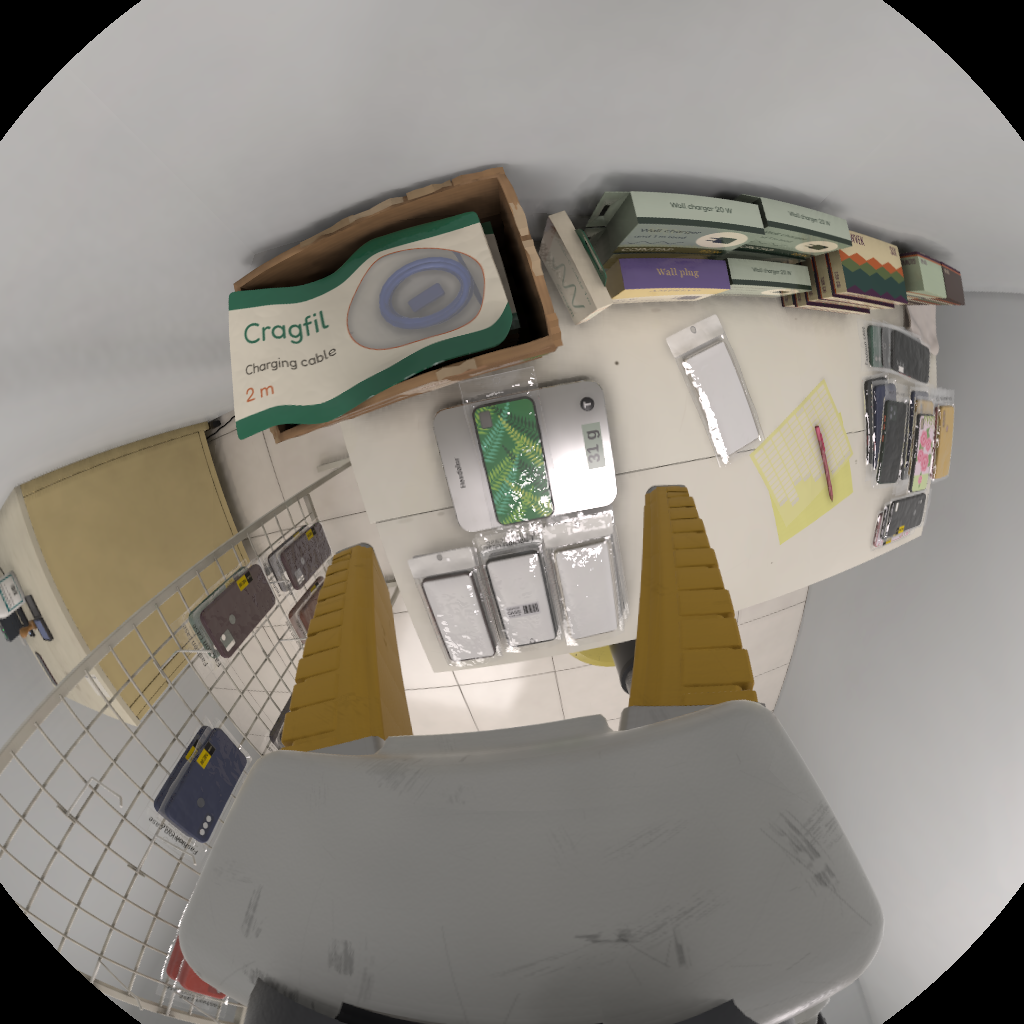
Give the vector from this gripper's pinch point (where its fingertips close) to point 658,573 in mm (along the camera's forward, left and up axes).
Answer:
(-72, -40, -2)

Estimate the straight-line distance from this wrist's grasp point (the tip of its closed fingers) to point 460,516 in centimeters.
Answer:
34.6

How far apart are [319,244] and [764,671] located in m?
2.295

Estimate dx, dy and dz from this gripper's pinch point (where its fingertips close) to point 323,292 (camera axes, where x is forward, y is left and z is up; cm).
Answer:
(7.8, 15.1, 19.1)

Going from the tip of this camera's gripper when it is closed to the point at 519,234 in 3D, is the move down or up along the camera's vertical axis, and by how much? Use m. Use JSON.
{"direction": "up", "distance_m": 0.219}

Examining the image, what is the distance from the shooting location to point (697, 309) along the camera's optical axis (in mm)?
426

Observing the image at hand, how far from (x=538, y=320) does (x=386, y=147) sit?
7.47 inches

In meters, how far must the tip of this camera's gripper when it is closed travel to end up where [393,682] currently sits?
0.086

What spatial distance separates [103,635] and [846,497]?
1.699m

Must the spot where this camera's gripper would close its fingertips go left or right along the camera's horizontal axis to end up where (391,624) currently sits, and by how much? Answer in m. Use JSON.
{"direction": "left", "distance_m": 0.046}

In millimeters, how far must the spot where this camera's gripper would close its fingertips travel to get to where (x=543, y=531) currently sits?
328

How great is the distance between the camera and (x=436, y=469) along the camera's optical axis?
1.649 ft

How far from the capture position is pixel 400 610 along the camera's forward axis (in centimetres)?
140.8

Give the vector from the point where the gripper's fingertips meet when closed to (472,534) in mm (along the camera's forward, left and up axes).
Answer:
(368, 55, -18)

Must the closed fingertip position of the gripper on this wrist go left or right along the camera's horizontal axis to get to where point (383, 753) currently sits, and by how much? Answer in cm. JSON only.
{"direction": "left", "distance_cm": 2.0}

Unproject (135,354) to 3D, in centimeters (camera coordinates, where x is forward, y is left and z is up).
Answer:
(27.4, 46.3, 19.4)

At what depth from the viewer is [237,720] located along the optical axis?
1.748 metres

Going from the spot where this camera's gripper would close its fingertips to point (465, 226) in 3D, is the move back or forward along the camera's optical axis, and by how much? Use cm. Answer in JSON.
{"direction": "forward", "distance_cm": 7.3}

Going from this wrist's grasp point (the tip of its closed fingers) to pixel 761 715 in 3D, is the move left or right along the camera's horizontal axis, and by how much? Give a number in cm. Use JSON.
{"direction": "right", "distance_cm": 3.4}

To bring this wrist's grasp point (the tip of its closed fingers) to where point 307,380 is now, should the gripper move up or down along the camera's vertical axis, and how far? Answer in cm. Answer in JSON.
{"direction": "up", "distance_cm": 11.5}
